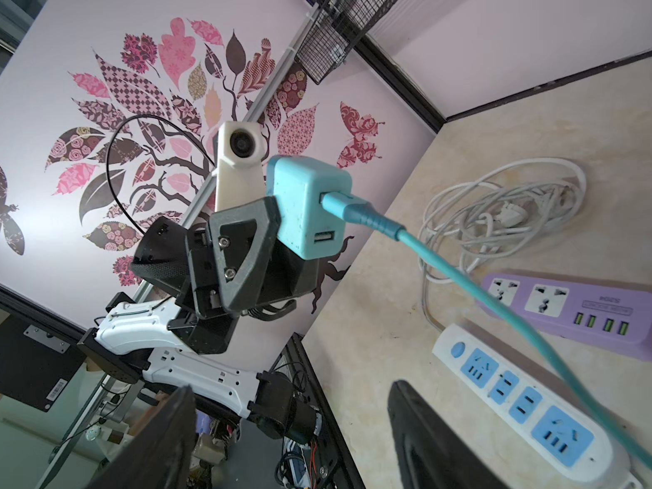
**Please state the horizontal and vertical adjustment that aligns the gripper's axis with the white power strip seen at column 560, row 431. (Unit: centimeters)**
right by 23.9 cm, down by 16.7 cm

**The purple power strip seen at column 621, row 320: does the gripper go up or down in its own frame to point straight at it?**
down

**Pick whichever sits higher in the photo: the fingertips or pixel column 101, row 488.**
the fingertips

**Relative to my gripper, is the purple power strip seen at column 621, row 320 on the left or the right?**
right

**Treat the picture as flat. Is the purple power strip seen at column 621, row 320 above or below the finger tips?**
above

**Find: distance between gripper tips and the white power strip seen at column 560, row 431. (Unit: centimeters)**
30.4 cm

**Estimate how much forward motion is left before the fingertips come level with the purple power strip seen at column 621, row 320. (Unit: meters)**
0.129 m

